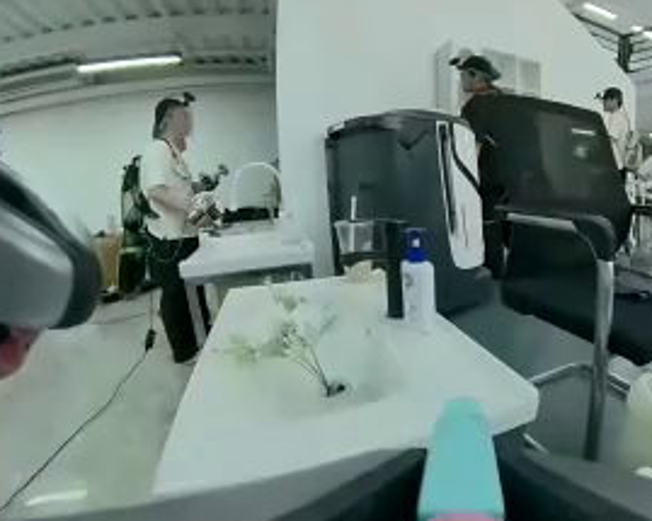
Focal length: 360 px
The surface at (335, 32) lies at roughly 2.1 meters from the camera.
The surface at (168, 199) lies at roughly 2.1 meters from the camera.
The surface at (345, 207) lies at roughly 1.9 meters from the camera.
